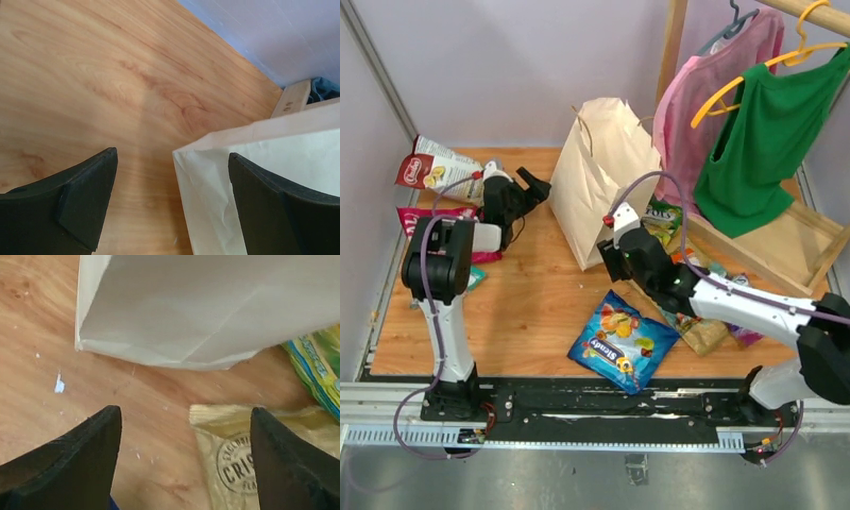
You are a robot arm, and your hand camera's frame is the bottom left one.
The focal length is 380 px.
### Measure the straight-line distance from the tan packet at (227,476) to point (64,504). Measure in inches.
7.1 in

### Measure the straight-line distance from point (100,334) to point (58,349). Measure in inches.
3.8 in

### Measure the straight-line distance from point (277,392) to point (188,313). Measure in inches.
6.0 in

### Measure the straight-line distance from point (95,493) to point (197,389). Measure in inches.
7.2 in

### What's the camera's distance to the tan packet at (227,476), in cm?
25.7 cm

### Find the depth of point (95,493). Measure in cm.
11.7 cm

